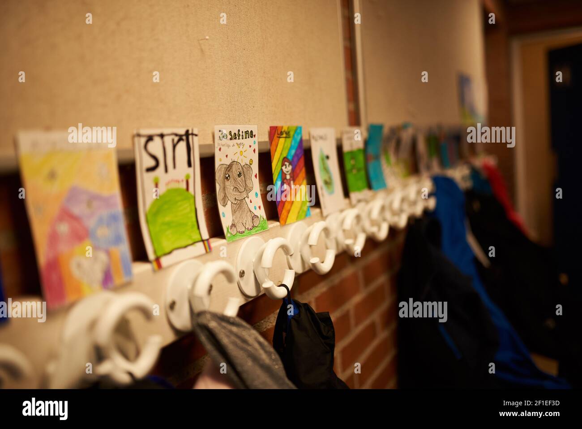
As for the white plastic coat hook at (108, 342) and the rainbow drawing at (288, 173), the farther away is the rainbow drawing.
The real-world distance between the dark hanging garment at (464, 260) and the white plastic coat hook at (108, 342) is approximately 1.035 metres.
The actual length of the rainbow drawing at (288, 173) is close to 0.131 metres.
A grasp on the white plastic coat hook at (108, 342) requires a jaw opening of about 0.060 metres.
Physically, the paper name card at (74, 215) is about 0.151 metres in length.
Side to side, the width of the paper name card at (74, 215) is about 0.085 metres.
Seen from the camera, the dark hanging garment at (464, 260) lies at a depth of 1.399 metres.
